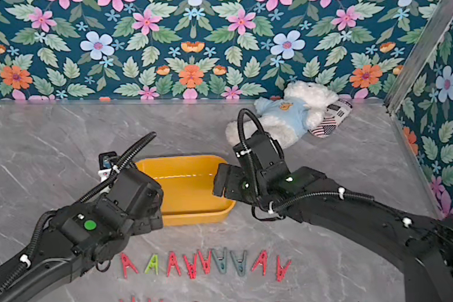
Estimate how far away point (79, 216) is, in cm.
56.4
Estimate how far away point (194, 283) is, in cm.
89.7
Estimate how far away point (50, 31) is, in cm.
108.2
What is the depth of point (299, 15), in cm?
105.3
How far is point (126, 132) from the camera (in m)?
1.16
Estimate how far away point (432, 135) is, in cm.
109.9
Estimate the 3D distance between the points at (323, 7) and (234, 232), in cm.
58.1
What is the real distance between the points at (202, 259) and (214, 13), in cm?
58.5
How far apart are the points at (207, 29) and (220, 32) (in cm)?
3.5
